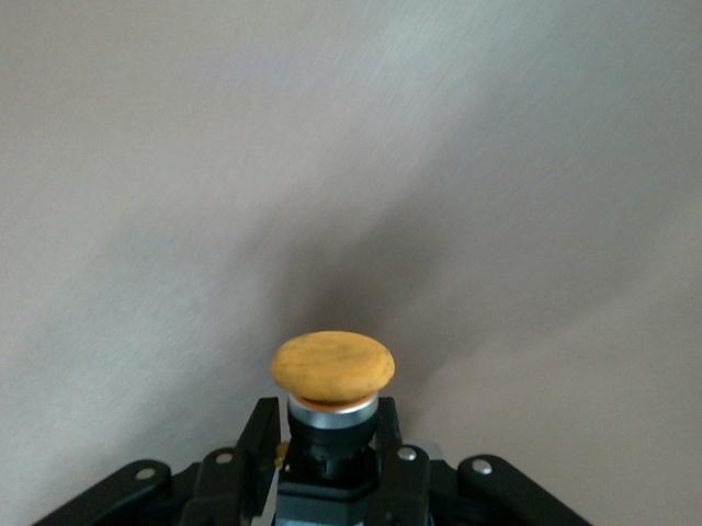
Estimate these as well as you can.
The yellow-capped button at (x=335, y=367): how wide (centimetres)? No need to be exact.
4 cm, roughly.
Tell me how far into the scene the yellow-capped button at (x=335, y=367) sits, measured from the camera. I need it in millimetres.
The camera is 125 mm from the yellow-capped button at (x=335, y=367).
